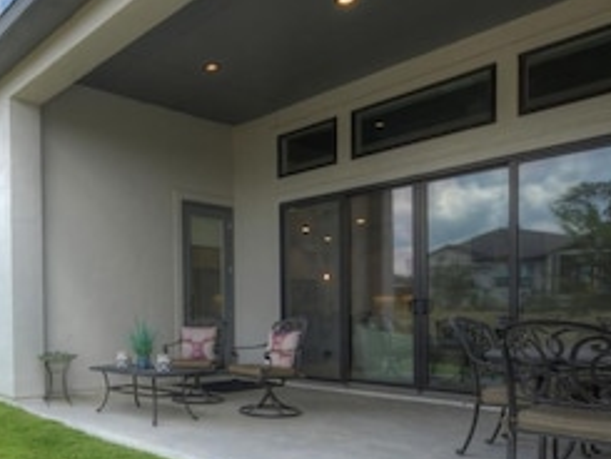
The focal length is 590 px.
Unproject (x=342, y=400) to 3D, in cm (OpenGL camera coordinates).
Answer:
(29, -171, -603)

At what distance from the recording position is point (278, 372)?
5.11m

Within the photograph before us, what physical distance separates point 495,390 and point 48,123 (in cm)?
463

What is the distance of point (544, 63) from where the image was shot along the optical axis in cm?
609

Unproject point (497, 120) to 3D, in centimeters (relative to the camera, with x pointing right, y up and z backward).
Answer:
(150, 89, -620)

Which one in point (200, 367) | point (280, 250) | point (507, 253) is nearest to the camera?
point (200, 367)

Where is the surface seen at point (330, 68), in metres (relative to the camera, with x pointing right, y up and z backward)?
(0.10, 1.58, -6.62)

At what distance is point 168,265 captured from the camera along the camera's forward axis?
6.79m

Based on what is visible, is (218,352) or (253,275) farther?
(253,275)

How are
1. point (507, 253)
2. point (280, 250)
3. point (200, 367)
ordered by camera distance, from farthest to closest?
point (280, 250) > point (507, 253) > point (200, 367)

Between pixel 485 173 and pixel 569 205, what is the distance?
2.42 feet

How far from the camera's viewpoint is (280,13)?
530 cm

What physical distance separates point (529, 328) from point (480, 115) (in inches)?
130

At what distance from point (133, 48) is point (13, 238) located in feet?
6.97

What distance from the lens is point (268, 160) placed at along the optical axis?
7.67 meters

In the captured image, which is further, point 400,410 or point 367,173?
point 367,173

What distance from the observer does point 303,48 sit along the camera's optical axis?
604cm

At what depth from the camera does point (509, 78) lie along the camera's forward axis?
6.18 metres

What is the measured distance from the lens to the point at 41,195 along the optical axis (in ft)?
18.0

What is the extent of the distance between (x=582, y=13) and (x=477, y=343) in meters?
2.99

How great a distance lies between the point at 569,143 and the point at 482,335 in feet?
7.31

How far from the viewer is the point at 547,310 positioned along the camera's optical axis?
5793mm

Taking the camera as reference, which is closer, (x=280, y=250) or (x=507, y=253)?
(x=507, y=253)
